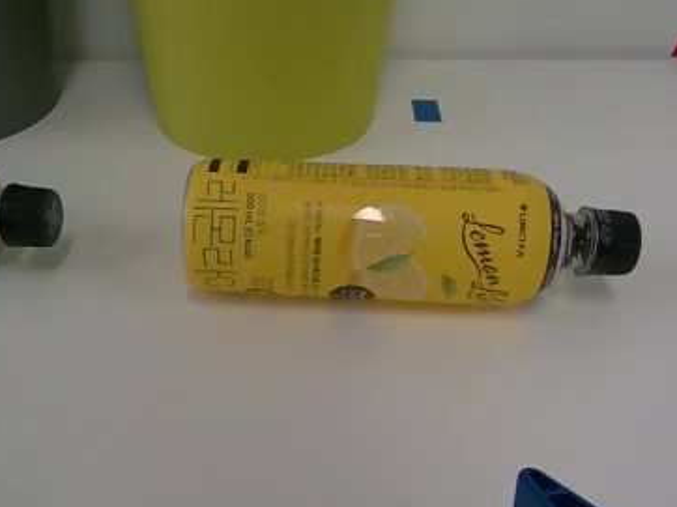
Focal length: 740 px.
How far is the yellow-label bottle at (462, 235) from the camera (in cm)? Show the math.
True size ≈ 20.8 cm
Opposite edges: (184, 223), (640, 244)
Apparent size = √((640 - 184)² + (244 - 223)²) = 456 px
Depth = focal length · true size / apparent size = 740 · 20.8 / 456 = 33.8 cm
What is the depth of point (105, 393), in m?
0.318
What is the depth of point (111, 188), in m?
0.459
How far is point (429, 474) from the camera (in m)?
0.280
